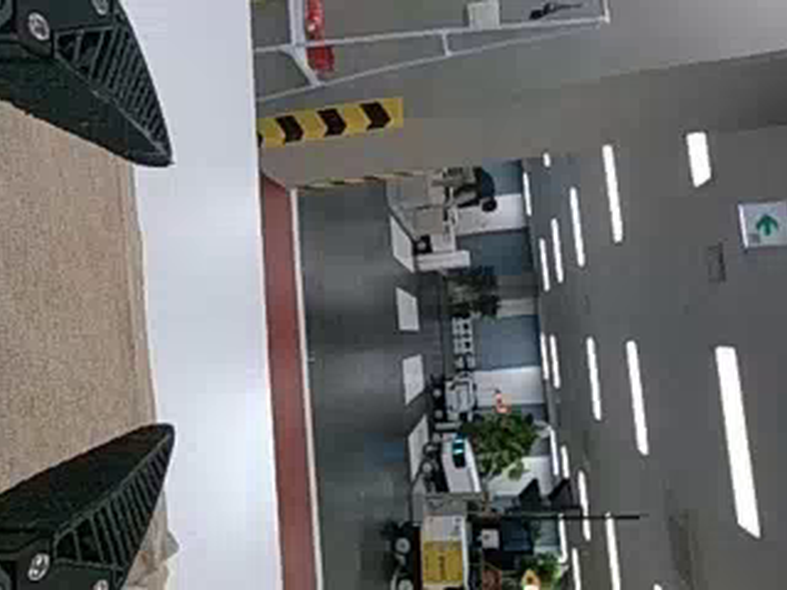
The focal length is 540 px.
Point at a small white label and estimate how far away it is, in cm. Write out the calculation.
Pixel: (766, 220)
Opposite edges: (765, 202), (770, 246)
Apparent span = sqrt((770 - 765)^2 + (246 - 202)^2) = 44 px
Physical span ≈ 22.9 cm
Distance = focal length * physical span / apparent span = 540 * 22.9 / 44 = 281.0 cm
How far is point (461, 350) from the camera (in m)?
9.225
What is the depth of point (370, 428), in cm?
465.7
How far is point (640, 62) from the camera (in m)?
2.003
